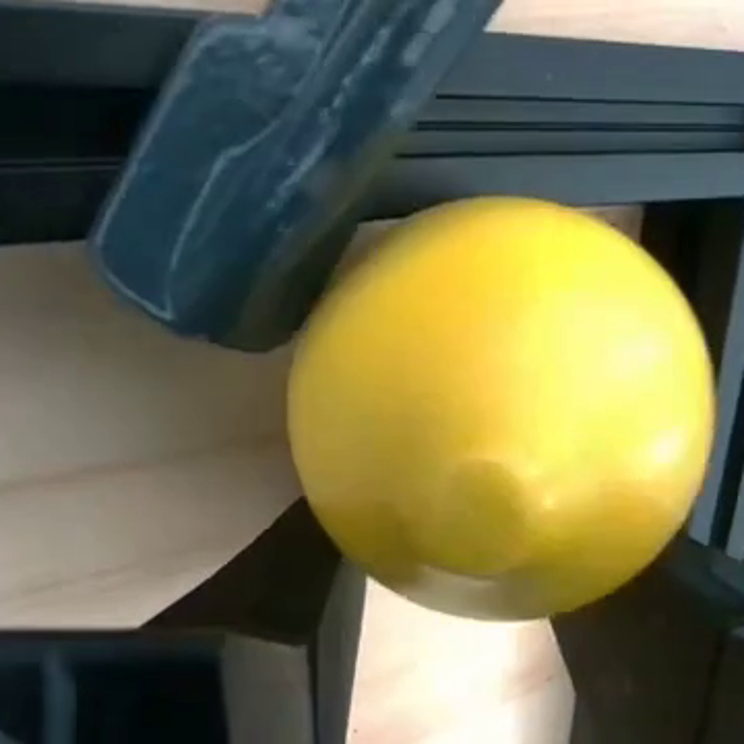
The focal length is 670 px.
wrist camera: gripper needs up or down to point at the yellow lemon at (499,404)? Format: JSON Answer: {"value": "up"}
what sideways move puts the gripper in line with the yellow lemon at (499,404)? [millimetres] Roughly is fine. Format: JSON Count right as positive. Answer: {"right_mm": 1}
